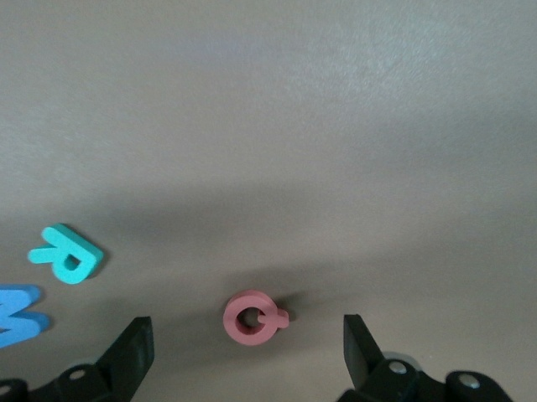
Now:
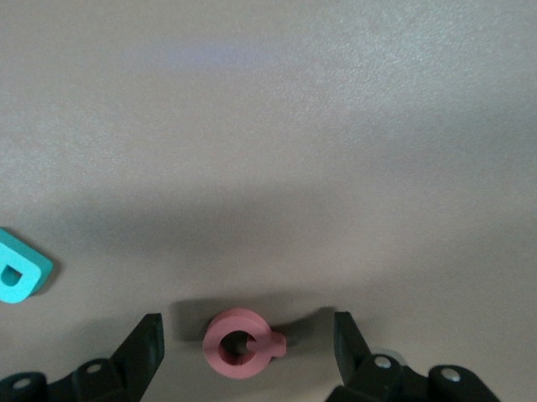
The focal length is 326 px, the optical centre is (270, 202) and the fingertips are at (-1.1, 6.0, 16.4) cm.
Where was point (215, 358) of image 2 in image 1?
[232, 329]
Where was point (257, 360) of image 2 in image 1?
[266, 330]
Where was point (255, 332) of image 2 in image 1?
[265, 308]
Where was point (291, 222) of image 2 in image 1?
[294, 213]
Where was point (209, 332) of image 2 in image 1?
[228, 308]
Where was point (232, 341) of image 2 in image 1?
[247, 314]
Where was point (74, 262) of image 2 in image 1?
[119, 251]
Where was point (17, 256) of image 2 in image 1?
[76, 247]
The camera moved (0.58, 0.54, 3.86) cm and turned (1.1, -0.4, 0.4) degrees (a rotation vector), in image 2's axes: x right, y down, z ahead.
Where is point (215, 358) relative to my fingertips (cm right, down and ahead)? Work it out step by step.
Same point in image 1: (232, 329)
Lens distortion: small
Without the rotation = (232, 329) rotated by (-1.1, 0.4, -0.4) degrees = (235, 336)
Disparity in y = 336 − 358 = -22 px
Pixels from centre = 336 − 202 = 134 px
Depth = (focal length × move down − pixels from centre × move ahead) ÷ disparity = (326 × 0.54 − 134 × 3.86) ÷ (-22) = (176.04 − 517.24) ÷ (-22) = -341.2 ÷ (-22) = 15.5 cm
Right of the camera = (x − centre x) × depth ÷ focal length = (215 − 270) × 15.5 ÷ 326 = -2.6 cm
Down from the camera = (y − centre y) × depth ÷ focal length = (358 − 202) × 15.5 ÷ 326 = 7.4 cm
Offset = (right, down, depth) − fingertips = (-2.6, 7.4, 15.5) − (-1.1, 6.0, 16.4) = (-1.5, 1.4, -0.9) cm
Between the fingers? maybe
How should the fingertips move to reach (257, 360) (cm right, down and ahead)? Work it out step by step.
Same point in image 1: (266, 330)
Lens distortion: small
Without the rotation = (266, 330) rotated by (-1.1, 0.4, -0.4) degrees = (269, 337)
Disparity in y = 337 − 360 = -23 px
Pixels from centre = 337 − 202 = 135 px
Depth = (focal length × move down − pixels from centre × move ahead) ÷ disparity = (326 × 0.54 − 135 × 3.86) ÷ (-23) = (176.04 − 521.1) ÷ (-23) = -345.06 ÷ (-23) = 15.0 cm
Right of the camera = (x − centre x) × depth ÷ focal length = (257 − 270) × 15.0 ÷ 326 = -0.6 cm
Down from the camera = (y − centre y) × depth ÷ focal length = (360 − 202) × 15.0 ÷ 326 = 7.3 cm
Offset = (right, down, depth) − fingertips = (-0.6, 7.3, 15.0) − (-1.1, 6.0, 16.4) = (0.5, 1.3, -1.4) cm
Between the fingers? maybe
